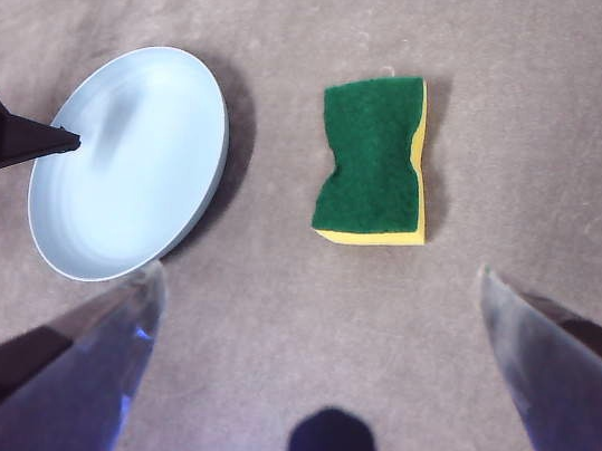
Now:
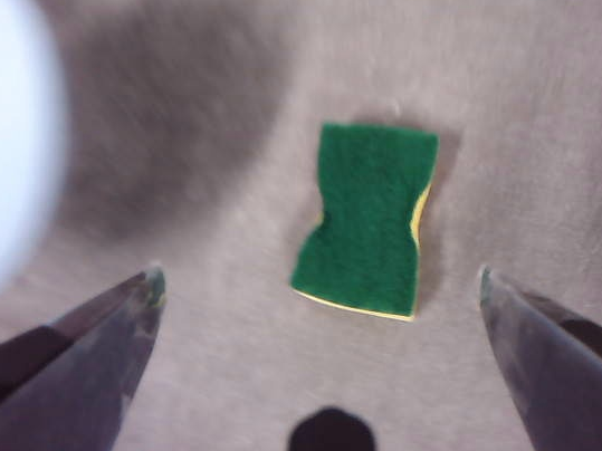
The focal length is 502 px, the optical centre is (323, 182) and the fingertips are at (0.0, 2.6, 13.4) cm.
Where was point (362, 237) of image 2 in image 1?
[367, 173]
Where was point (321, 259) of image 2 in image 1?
[334, 198]
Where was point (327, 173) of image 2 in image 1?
[333, 128]
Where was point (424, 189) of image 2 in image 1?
[418, 126]
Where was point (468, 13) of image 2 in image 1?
out of view
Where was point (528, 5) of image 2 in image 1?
out of view
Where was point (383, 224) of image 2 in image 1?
[384, 159]
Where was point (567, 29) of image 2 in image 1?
out of view
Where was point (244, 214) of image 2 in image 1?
[273, 186]
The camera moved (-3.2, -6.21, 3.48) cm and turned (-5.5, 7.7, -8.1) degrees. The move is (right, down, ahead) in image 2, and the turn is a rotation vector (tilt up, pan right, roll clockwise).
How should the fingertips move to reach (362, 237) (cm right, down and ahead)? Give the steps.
Match in image 1: (367, 173)
Lens distortion: small
Without the rotation = (367, 173) rotated by (5.5, -7.7, 8.1) degrees = (304, 126)
Parallax in y = 126 − 237 = -111 px
Pixels from centre = 126 − 182 = -56 px
Depth = (focal length × move down − pixels from centre × move ahead) ÷ parallax = (502 × (-6.21) − (-56) × 3.48) ÷ (-111) = (-3117.42 − (-194.88)) ÷ (-111) = -2922.54 ÷ (-111) = 26.3 cm
Right of the camera = (x − centre x) × depth ÷ focal length = (362 − 323) × 26.3 ÷ 502 = 2.0 cm
Down from the camera = (y − centre y) × depth ÷ focal length = (237 − 182) × 26.3 ÷ 502 = 2.9 cm
From the fingertips = (right, down, depth) − fingertips = (2.0, 2.9, 26.3) − (0.0, 2.6, 13.4) = (2.0, 0.3, 12.9) cm
Between the fingers? no
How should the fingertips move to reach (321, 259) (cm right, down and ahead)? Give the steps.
Match in image 1: (334, 198)
Lens distortion: small
Without the rotation = (334, 198) rotated by (5.5, -7.7, 8.1) degrees = (267, 146)
Parallax in y = 146 − 259 = -113 px
Pixels from centre = 146 − 182 = -36 px
Depth = (focal length × move down − pixels from centre × move ahead) ÷ parallax = (502 × (-6.21) − (-36) × 3.48) ÷ (-113) = (-3117.42 − (-125.28)) ÷ (-113) = -2992.14 ÷ (-113) = 26.5 cm
Right of the camera = (x − centre x) × depth ÷ focal length = (321 − 323) × 26.5 ÷ 502 = -0.1 cm
Down from the camera = (y − centre y) × depth ÷ focal length = (259 − 182) × 26.5 ÷ 502 = 4.1 cm
From the fingertips = (right, down, depth) − fingertips = (-0.1, 4.1, 26.5) − (0.0, 2.6, 13.4) = (-0.1, 1.5, 13.1) cm
Between the fingers? no
